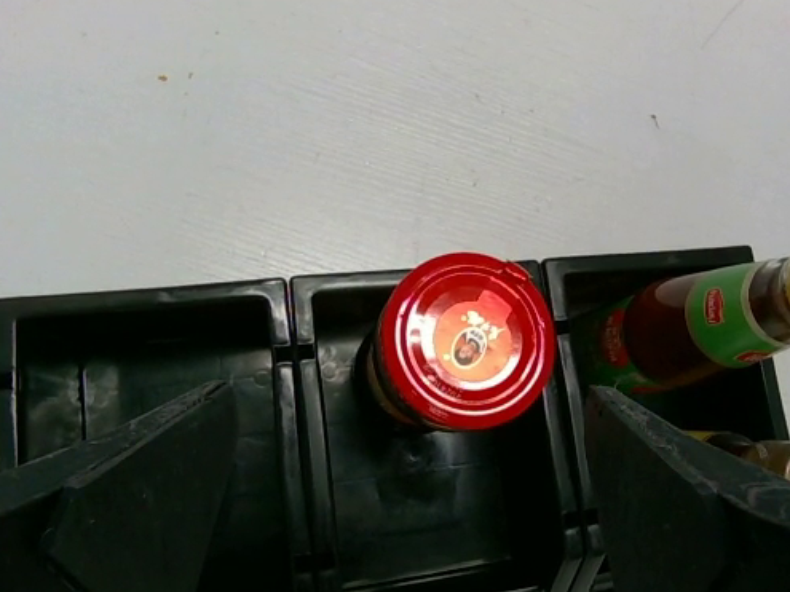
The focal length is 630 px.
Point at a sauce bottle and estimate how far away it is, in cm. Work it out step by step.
Location: (691, 327)
Opposite edges: (720, 268), (749, 364)
Size in the image = sqrt((749 - 720)**2 + (364 - 268)**2) = 100 px
Real size ~ 4.0 cm
Distance from the camera = focal length * real size / size in the image = 630 * 4.0 / 100 = 25.2 cm
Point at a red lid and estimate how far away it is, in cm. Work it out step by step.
Location: (465, 329)
Opposite edges: (379, 341), (554, 341)
Size in the image = 554 - 379 = 175 px
Real size ~ 6.6 cm
Distance from the camera = focal length * real size / size in the image = 630 * 6.6 / 175 = 23.8 cm
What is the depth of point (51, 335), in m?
0.269
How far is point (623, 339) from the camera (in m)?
0.301
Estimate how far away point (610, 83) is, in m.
0.425
